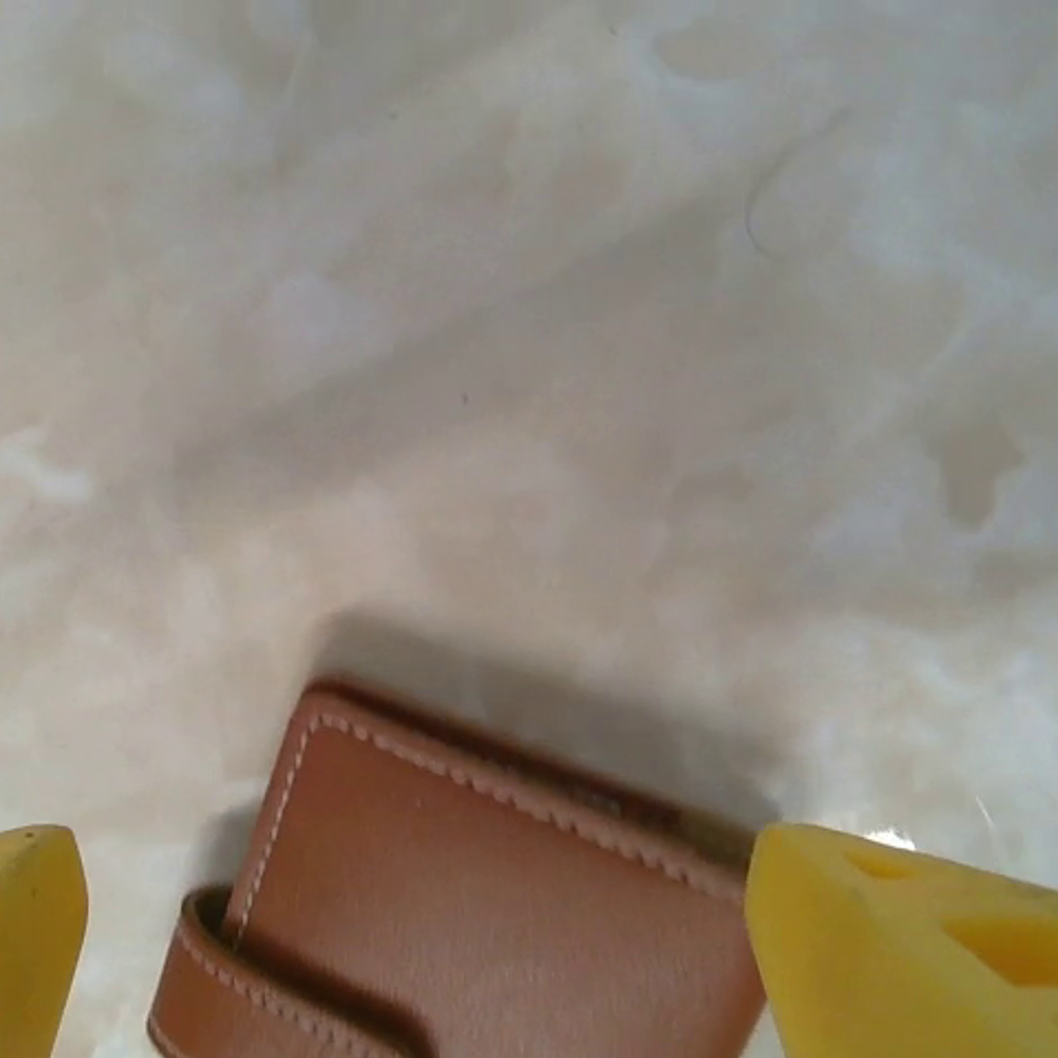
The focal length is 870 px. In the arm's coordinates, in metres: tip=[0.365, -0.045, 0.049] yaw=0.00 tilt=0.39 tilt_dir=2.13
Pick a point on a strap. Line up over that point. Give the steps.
Strap: pixel (217, 1010)
Spot straight below the gripper: (456, 774)
Offset right in the image ~ -0.035 m
Offset up in the image ~ -0.040 m
Image right, in the arm's axes = (cos(yaw), sin(yaw)) = (cos(0.00), sin(0.00)) = (1.000, 0.000)
Image up, in the arm's axes = (-sin(yaw), cos(yaw)) = (0.000, 1.000)
Move = offset right * image right + offset up * image up = -0.035 * (1.000, 0.000) + (-0.040) * (0.000, 1.000) = (-0.035, -0.040) m
Goal = tip + move = (0.365, -0.045) + (-0.035, -0.040) = (0.330, -0.085) m
Distance to move = sqrt((-0.035)**2 + (-0.040)**2) = 0.053 m
Lined up before moving (within 0.02 m)? 0.053 >= 0.02, so no
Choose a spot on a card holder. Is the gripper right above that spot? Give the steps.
Card holder: pixel (447, 895)
Spot straight below the gripper: (456, 774)
Offset right in the image ~ -0.001 m
Offset up in the image ~ -0.018 m
Image right, in the arm's axes = (cos(yaw), sin(yaw)) = (cos(0.00), sin(0.00)) = (1.000, 0.000)
Image up, in the arm's axes = (-sin(yaw), cos(yaw)) = (0.000, 1.000)
Move = offset right * image right + offset up * image up = -0.001 * (1.000, 0.000) + (-0.018) * (0.000, 1.000) = (-0.001, -0.018) m
Goal = tip + move = (0.365, -0.045) + (-0.001, -0.018) = (0.364, -0.063) m
Distance to move = sqrt((-0.001)**2 + (-0.018)**2) = 0.018 m
Lined up (within 0.02 m)? 0.018 < 0.02, so yes
